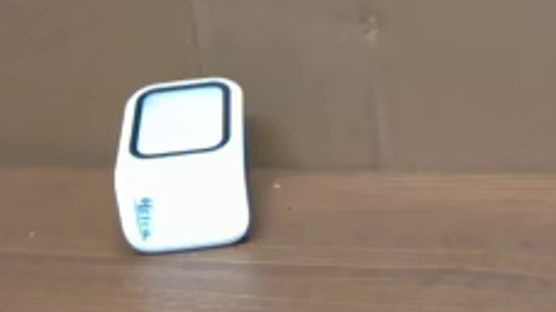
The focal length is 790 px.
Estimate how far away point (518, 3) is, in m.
0.571
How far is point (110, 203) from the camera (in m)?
0.651
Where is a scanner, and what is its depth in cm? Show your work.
Position in the image: (186, 164)
Edge pixels: (112, 172), (246, 161)
Span in the image = sqrt((246 - 112)^2 + (172 - 161)^2) = 134 px
Actual span ≈ 9.3 cm
Depth = focal length * actual span / span in the image = 790 * 9.3 / 134 = 54.8 cm
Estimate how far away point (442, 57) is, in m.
0.604
